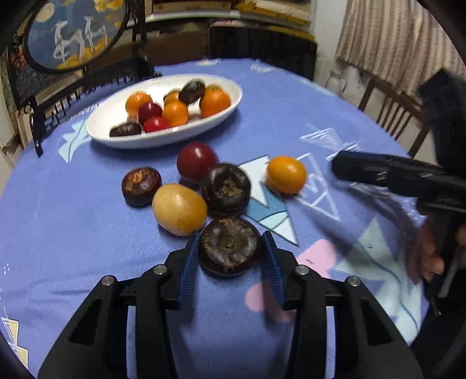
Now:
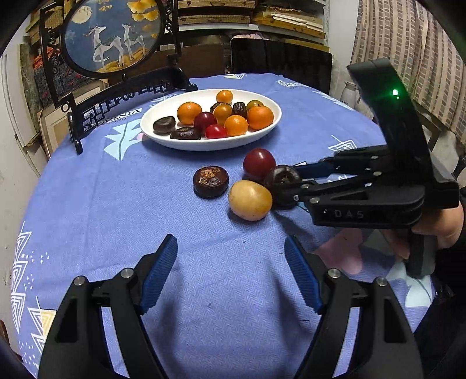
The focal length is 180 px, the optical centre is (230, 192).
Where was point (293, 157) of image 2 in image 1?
[254, 149]
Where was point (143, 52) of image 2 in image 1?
[105, 42]
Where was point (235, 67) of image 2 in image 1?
[211, 53]
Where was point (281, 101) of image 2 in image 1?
[251, 86]
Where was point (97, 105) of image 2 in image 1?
[58, 103]
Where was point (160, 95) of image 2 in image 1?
[125, 86]
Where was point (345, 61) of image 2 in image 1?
[330, 50]
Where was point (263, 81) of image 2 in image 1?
[237, 66]
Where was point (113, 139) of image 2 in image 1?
[66, 139]
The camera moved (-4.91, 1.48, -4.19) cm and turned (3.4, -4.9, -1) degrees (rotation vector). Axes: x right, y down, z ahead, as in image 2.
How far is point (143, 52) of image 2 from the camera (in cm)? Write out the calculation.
Match in image 1: (105, 42)
Lens distortion: too large to triangulate
Depth ≈ 33.7 cm
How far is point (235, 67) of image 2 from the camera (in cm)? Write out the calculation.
Match in image 1: (211, 53)
Lens distortion: too large to triangulate
Depth ≈ 103.0 cm
